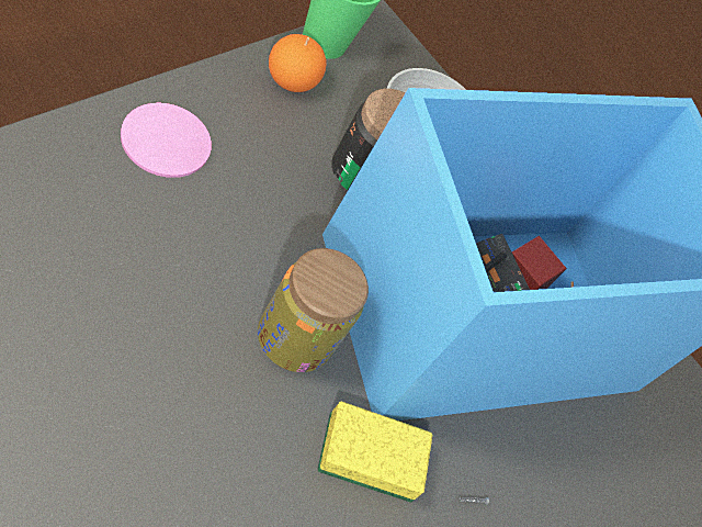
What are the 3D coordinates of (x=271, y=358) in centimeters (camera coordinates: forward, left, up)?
(85.2, 7.0, -8.3)

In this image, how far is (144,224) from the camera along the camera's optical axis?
88.8 cm

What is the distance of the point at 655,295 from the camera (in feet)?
2.490

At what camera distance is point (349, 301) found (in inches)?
31.18

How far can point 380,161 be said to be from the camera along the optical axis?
83.2 centimetres

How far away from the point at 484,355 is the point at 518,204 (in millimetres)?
250

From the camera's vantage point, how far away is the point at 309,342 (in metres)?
0.810

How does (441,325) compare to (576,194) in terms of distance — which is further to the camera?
(576,194)

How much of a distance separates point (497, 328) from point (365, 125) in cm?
28.1

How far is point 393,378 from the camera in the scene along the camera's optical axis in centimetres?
82.7

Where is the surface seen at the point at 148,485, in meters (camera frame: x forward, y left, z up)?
(0.764, 0.160, -0.175)

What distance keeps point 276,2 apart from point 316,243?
1685 millimetres

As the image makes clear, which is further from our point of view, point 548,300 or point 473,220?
point 473,220

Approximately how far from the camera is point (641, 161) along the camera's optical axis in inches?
37.63

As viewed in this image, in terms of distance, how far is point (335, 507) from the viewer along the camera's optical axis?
2.653 ft

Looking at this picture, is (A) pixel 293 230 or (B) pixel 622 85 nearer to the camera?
(A) pixel 293 230

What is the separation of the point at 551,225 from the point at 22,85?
1.433 m
